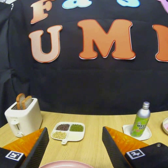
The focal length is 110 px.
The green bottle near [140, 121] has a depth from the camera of 369 mm.
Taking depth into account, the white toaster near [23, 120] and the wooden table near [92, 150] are 309 mm apart.
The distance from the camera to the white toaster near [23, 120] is 362 mm.
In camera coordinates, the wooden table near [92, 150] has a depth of 357 mm.
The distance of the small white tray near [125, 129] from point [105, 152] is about 192 mm.
